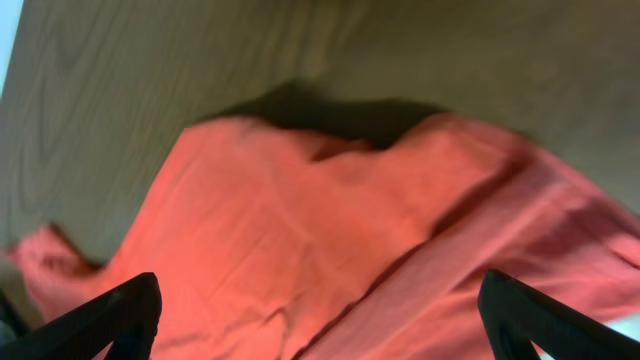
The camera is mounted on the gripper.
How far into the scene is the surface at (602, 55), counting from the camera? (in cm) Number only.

18.5

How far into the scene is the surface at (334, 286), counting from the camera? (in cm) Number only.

28.5

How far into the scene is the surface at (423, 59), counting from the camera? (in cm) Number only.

22.2

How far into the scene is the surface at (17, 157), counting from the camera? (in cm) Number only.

44.5

